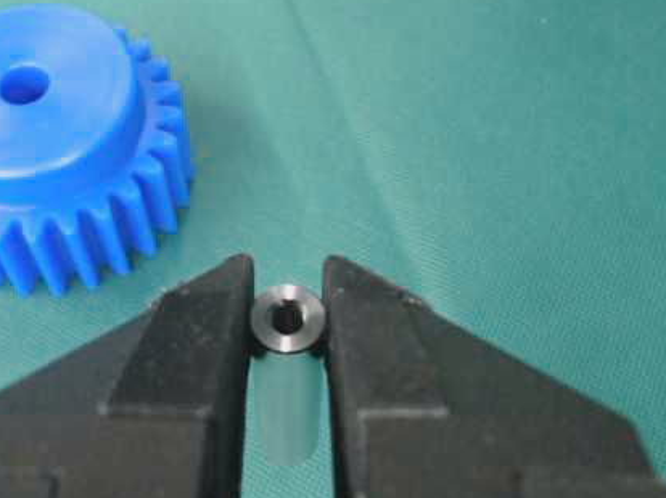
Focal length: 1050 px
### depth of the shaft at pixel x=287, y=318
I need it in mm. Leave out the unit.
145

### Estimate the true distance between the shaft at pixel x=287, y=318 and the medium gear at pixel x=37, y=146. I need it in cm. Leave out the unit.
13.2

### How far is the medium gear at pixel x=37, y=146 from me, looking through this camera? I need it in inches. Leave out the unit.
10.0

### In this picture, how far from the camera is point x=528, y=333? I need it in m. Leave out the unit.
0.275

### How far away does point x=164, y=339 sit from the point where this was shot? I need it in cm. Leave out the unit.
11.4

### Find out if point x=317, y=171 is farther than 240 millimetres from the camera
Yes.

